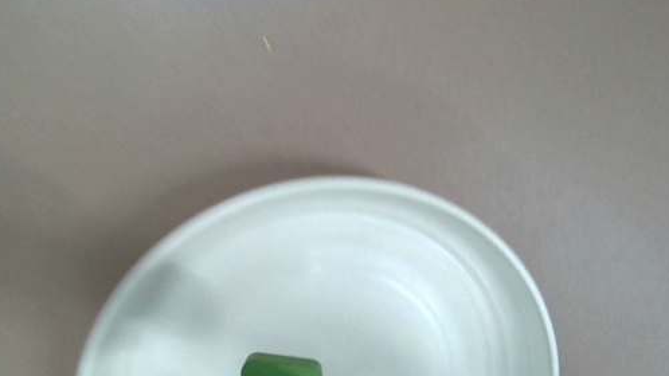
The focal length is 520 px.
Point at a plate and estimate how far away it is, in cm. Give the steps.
Pixel: (368, 277)
Edge pixels: (101, 313), (555, 347)
Apparent size = sqrt((555 - 101)**2 + (347 - 313)**2) = 455 px
Real size ~ 18.4 cm
Distance = focal length * real size / apparent size = 520 * 18.4 / 455 = 21.0 cm
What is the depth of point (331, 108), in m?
0.21
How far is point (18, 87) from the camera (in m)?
0.19
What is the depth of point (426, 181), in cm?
22.3
